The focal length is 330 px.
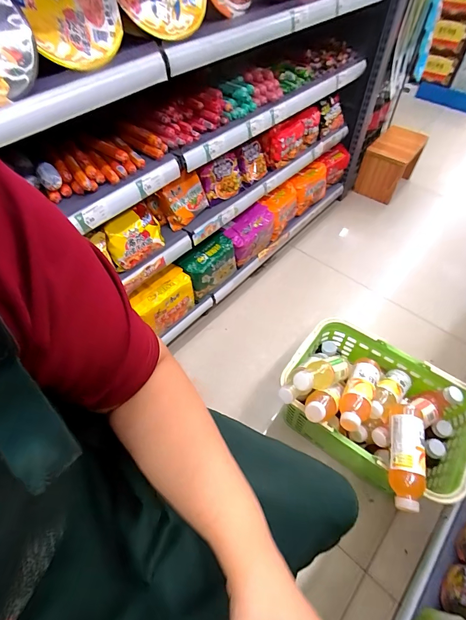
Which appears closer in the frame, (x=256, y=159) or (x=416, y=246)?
(x=256, y=159)

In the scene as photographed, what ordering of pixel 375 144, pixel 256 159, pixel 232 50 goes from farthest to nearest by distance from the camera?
1. pixel 375 144
2. pixel 256 159
3. pixel 232 50

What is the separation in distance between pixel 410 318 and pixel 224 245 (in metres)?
0.73

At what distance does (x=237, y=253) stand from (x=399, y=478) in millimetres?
761

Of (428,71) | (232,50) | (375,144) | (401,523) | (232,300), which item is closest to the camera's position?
(232,50)

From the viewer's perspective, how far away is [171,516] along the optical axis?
0.35m

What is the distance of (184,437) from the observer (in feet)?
0.96

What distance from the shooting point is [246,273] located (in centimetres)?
120.4

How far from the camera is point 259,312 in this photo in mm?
1272

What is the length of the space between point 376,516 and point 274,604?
77.4cm

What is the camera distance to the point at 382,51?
110.2 cm

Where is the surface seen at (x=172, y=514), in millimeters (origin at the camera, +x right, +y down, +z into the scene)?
(-65, 219, 351)

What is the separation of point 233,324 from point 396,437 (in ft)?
2.20

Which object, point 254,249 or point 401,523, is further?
point 254,249

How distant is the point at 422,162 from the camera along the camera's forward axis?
7.014 feet

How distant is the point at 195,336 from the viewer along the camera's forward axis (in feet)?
3.81

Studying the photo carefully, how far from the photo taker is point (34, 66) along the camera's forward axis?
492 millimetres

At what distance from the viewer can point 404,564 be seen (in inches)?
30.46

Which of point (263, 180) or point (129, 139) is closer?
point (129, 139)

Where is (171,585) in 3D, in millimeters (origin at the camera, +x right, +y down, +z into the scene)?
(-75, 338, 401)

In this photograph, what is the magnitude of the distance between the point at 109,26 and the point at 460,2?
96.21 inches

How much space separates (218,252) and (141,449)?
0.80 m

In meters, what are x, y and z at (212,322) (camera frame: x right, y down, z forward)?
(-0.074, 0.046, 1.197)
